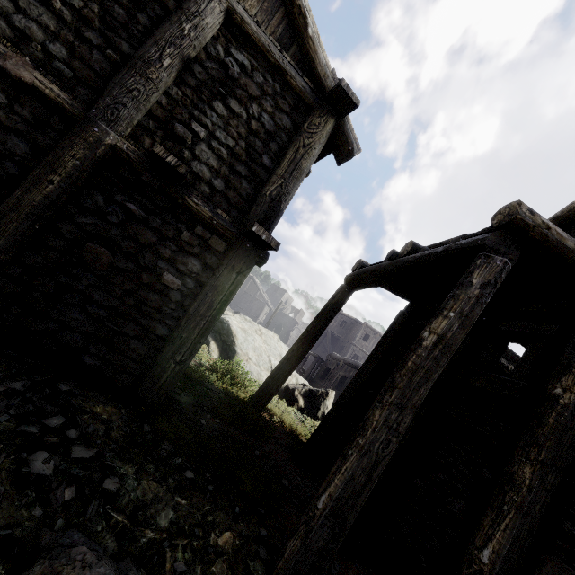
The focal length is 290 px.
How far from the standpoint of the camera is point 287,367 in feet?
25.1

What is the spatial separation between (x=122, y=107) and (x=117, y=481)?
171 inches

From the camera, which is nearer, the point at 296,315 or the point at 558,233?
the point at 558,233

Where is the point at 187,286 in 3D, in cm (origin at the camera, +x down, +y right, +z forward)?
(-2, -152, 437)

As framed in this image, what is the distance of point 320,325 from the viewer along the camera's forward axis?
7.84 metres

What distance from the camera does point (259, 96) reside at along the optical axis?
476 cm

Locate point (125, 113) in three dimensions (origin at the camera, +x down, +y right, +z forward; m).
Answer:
(-2.30, -2.15, 3.81)

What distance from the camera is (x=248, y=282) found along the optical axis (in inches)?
2018

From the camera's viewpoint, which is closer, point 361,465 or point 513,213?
point 361,465

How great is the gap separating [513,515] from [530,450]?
77cm

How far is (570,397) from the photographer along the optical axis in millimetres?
3662

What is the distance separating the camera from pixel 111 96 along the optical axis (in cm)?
372

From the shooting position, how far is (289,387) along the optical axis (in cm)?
1178

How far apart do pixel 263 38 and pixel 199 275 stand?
398 cm

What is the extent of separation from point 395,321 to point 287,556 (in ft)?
21.5

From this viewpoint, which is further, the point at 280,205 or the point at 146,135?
the point at 280,205

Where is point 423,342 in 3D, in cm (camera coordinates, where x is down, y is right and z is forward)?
(67, 165, 348)

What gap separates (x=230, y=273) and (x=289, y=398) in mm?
8818

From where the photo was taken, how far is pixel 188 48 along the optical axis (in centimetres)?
415

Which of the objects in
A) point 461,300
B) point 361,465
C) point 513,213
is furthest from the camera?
point 513,213

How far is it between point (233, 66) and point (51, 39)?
233 cm

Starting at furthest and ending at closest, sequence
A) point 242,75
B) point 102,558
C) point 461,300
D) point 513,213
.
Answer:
1. point 242,75
2. point 513,213
3. point 461,300
4. point 102,558

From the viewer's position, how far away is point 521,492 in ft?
11.1
